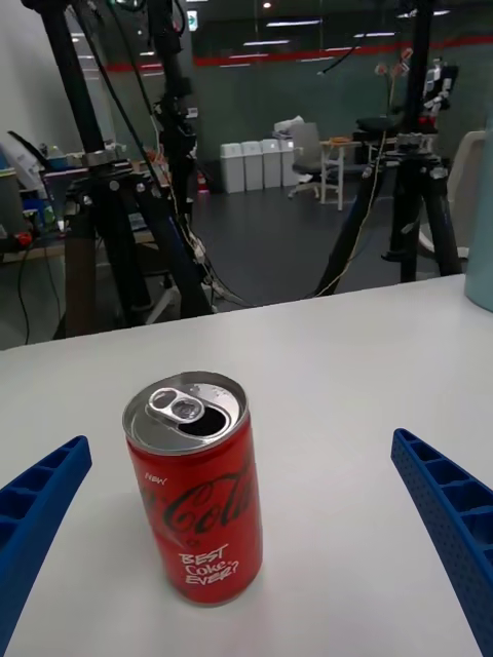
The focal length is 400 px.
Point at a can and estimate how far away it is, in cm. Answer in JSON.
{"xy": [192, 453], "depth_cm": 14.7}
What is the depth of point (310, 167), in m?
5.33
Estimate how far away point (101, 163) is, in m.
0.60
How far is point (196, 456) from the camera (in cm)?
14.7
